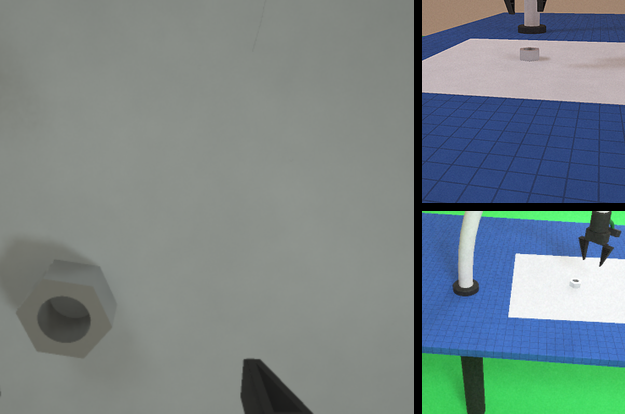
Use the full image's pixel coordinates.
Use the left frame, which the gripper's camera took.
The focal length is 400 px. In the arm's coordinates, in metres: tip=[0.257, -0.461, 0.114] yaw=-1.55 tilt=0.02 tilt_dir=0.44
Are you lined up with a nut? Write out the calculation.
Nut: at (60, 327)
Spot straight below the gripper: (140, 237)
Gap right in the picture: about -0.038 m
Gap up in the picture: about -0.043 m
Picture right, in the arm's axes = (cos(yaw), sin(yaw)) = (cos(-1.55), sin(-1.55)) = (0.021, -1.000)
Picture up, in the arm's axes = (-sin(yaw), cos(yaw)) = (1.000, 0.021)
Move = gap right * picture right + gap up * picture up = -0.038 * (0.021, -1.000) + (-0.043) * (1.000, 0.021) = (-0.044, 0.037) m
Goal = tip + move = (0.257, -0.461) + (-0.044, 0.037) = (0.213, -0.424) m
Distance to move = sqrt((-0.044)^2 + 0.037^2) = 0.057 m
Lined up (within 0.02 m)? 0.057 >= 0.02, so no
